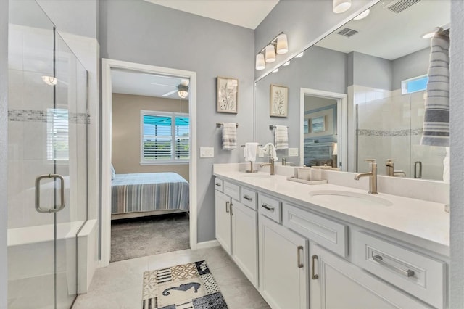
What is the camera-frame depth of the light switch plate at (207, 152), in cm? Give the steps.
Opposite edges: (199, 152), (214, 152)
True size across the line of sight ~ 17.0 cm
Size in pixels = 214 - 199 = 15 px
Focal length ~ 210 px
Distance from the camera = focal length * true size / size in pixels = 210 * 17.0 / 15 = 238.0 cm
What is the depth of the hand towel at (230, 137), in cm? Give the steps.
Opposite edges: (229, 122), (229, 150)
True size across the line of sight ~ 33.5 cm
Size in pixels = 150 - 122 = 28 px
Distance from the camera = focal length * true size / size in pixels = 210 * 33.5 / 28 = 251.2 cm
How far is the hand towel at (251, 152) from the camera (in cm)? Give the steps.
Opposite edges: (252, 142), (252, 162)
True size across the line of sight ~ 23.2 cm
Size in pixels = 162 - 142 = 20 px
Distance from the camera = focal length * true size / size in pixels = 210 * 23.2 / 20 = 243.6 cm
